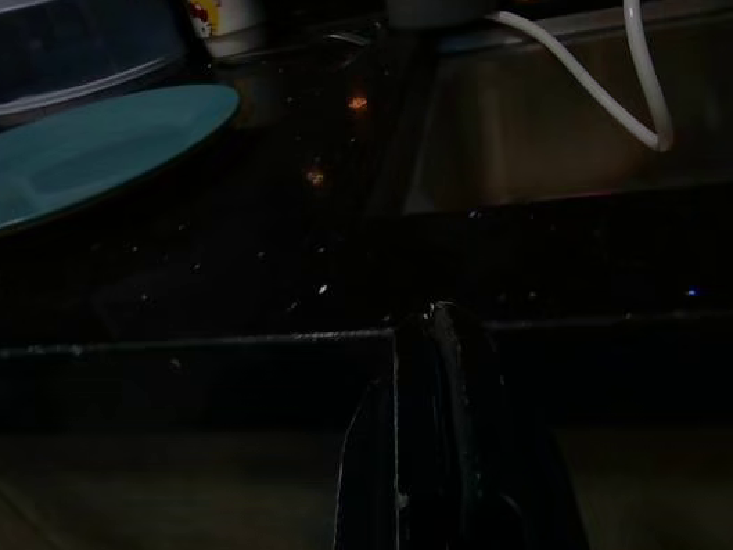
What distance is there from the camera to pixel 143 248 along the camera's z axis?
9.31 inches

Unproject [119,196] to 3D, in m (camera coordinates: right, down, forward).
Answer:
(-0.118, -0.038, 0.269)

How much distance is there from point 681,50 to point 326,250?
1.541 feet

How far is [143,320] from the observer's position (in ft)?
0.62

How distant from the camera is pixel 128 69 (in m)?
0.56

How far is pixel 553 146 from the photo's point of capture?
553mm

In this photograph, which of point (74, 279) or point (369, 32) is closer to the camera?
point (74, 279)

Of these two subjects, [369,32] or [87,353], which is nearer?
[87,353]

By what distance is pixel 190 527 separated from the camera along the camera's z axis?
280 mm

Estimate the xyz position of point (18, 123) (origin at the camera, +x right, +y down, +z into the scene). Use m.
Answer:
(-0.346, -0.151, 0.557)

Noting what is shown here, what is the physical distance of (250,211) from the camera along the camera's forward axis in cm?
24.6

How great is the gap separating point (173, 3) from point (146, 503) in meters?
0.55

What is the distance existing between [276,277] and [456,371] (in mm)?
118

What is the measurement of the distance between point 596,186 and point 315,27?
37.3cm

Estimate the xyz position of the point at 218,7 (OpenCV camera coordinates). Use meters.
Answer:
(-0.159, -0.286, 0.585)

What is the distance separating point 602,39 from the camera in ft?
1.66

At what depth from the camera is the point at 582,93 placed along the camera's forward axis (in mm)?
521

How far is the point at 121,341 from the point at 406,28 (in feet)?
1.45

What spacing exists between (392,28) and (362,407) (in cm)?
52.9

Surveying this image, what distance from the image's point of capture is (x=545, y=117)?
54.0 cm

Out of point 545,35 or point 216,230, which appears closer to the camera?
point 216,230

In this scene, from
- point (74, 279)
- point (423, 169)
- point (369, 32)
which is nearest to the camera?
point (74, 279)

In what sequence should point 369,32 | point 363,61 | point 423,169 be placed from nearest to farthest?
1. point 423,169
2. point 363,61
3. point 369,32
